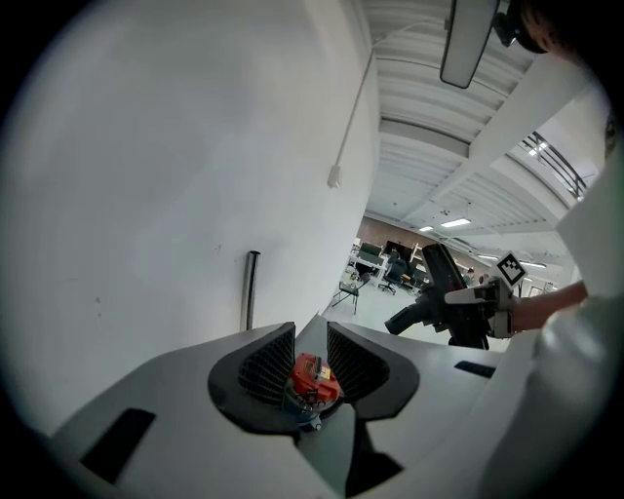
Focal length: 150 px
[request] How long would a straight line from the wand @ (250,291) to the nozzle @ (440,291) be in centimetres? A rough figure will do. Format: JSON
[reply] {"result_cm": 49}
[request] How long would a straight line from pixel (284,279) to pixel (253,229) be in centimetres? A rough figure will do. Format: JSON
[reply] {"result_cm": 33}
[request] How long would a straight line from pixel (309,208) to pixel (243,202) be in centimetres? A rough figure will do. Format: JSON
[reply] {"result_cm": 35}
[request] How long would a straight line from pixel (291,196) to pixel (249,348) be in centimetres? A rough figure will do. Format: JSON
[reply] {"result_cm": 47}
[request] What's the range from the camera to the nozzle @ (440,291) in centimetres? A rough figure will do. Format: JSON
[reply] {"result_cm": 25}
